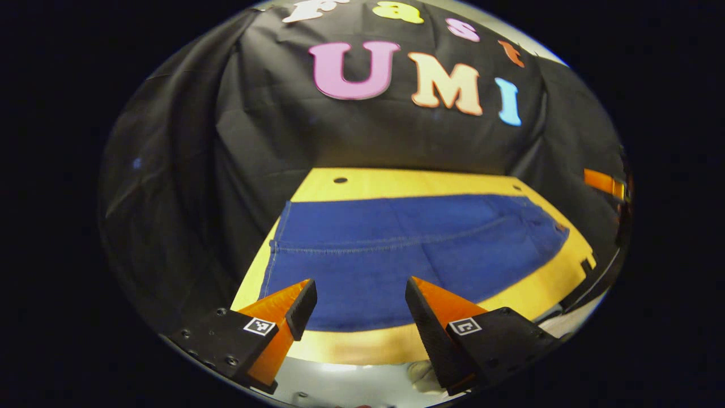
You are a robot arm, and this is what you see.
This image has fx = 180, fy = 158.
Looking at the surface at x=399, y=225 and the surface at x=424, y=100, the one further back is the surface at x=424, y=100.
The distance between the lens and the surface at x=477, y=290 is 206 millimeters.
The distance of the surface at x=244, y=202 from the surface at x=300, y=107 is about 481 millimeters.
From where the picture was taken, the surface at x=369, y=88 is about 473 millimeters away.
